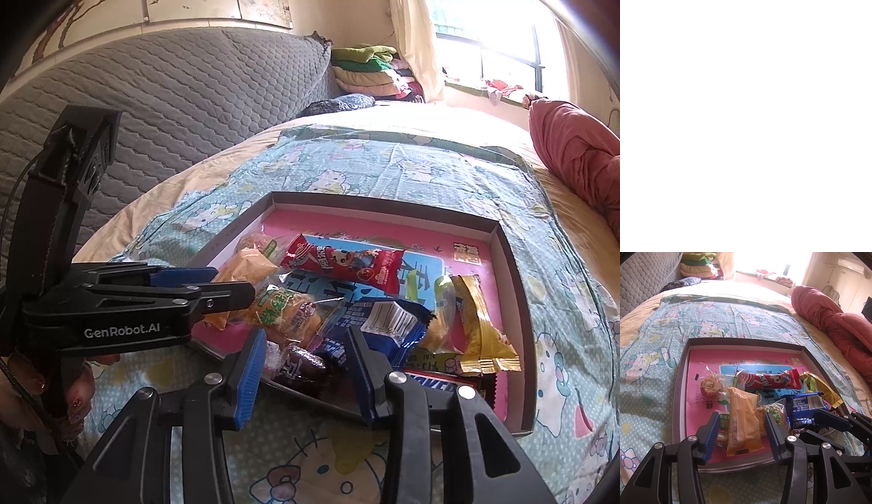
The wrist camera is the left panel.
> Quick one: the spot at pixel (277, 344) or the spot at pixel (392, 337), which is farther out from the camera?
the spot at pixel (277, 344)
> 62 millimetres: is the dark wrapped sweet at (304, 368) farther than that from the camera?
yes
> Compute the norm of the vector from the spot at pixel (392, 337) to the dark wrapped sweet at (304, 368). I need it in mm.
roughly 52 millimetres
